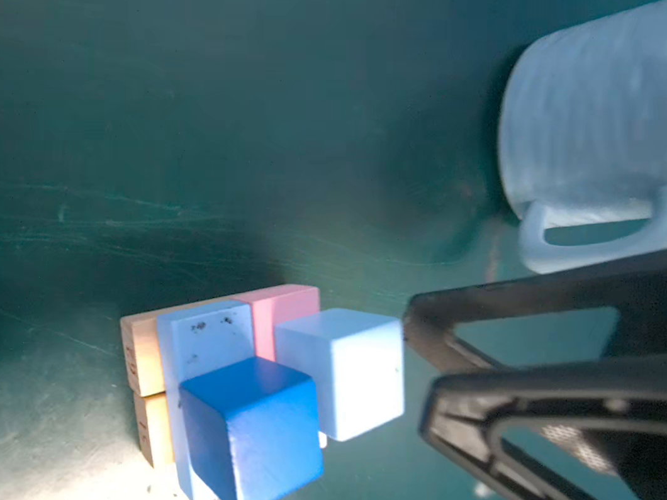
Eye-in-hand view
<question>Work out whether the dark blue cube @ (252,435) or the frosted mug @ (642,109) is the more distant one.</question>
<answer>the frosted mug</answer>
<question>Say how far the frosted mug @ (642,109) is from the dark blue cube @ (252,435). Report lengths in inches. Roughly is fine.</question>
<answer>9 inches</answer>
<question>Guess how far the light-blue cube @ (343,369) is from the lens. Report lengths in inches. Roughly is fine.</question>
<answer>5 inches</answer>
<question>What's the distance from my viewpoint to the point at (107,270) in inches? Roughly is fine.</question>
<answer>5 inches</answer>
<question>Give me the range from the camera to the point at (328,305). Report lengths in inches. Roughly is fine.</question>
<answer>8 inches</answer>
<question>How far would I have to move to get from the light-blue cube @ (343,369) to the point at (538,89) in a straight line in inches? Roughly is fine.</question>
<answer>8 inches</answer>
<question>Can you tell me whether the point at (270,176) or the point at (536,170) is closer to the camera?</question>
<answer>the point at (270,176)</answer>
